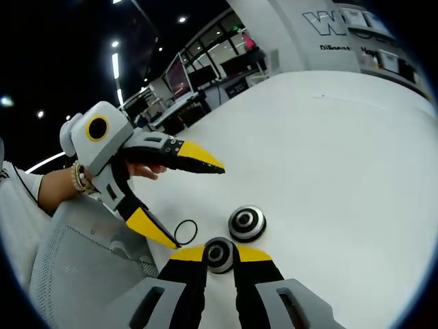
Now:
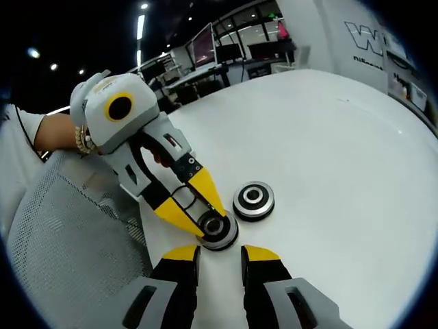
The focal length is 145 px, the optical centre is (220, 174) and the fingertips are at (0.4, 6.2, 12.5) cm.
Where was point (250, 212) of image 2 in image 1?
[244, 234]
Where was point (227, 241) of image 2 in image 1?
[228, 265]
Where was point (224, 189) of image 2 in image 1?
[220, 219]
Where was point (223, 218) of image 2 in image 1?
[222, 244]
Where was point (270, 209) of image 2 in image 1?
[262, 227]
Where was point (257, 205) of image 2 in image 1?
[250, 227]
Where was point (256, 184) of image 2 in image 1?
[245, 208]
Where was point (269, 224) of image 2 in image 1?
[264, 241]
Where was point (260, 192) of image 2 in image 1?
[250, 215]
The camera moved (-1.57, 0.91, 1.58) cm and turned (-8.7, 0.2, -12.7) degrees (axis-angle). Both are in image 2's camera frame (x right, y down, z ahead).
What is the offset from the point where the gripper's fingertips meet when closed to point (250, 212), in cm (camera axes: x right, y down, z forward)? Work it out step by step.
Match in image 1: (244, 234)
Lens distortion: small
With the camera's turn undone = (244, 234) rotated by (8.7, -0.2, 12.7) degrees = (232, 213)
Shift in x = 232 - 250 = -18 px
Pixels from centre = 232 - 220 = 12 px
Depth = (focal length · move right - pixels from centre · move ahead) / shift = (145 · (-1.57) - 12 · 1.58) / (-18) = (-227.65 - 18.96) / (-18) = -246.61 / (-18) = 13.7 cm
Right of the camera = (x - centre x) · depth / focal length = (250 - 220) · 13.7 / 145 = 2.8 cm
Down from the camera = (y - centre y) · depth / focal length = (212 - 174) · 13.7 / 145 = 3.6 cm
From the fingertips = (right, down, depth) - fingertips = (2.8, 3.6, 13.7) - (0.4, 6.2, 12.5) = (2.4, -2.6, 1.2) cm
Would the fingertips close on that exact spot? no
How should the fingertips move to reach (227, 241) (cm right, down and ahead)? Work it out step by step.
Match in image 1: (228, 265)
Lens distortion: too large to triangulate
Depth ≈ 12.1 cm
Right of the camera ≈ 0.6 cm
Down from the camera ≈ 6.0 cm
From the fingertips = (right, down, depth) - fingertips = (0.6, 6.0, 12.1) - (0.4, 6.2, 12.5) = (0.2, -0.2, -0.4) cm
Would the fingertips close on that exact spot? yes
